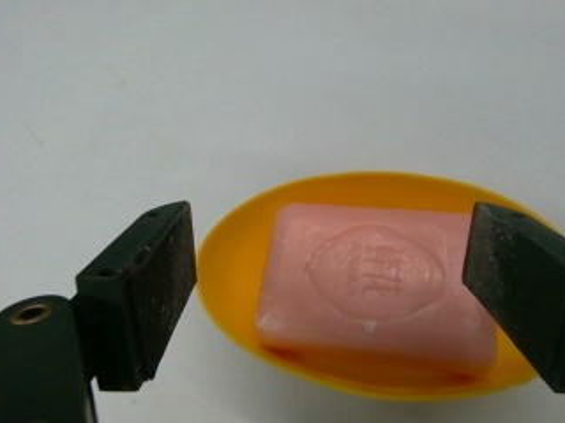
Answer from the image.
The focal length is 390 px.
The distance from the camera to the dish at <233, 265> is 0.149 m.
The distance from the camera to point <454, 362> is 0.112 m.
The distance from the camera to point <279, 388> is 0.168 m.
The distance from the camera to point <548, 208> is 0.177 m.
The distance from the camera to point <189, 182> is 0.232 m.
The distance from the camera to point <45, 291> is 0.219 m.
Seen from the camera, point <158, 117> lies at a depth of 0.264 m.
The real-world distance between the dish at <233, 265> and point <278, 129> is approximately 0.113 m.
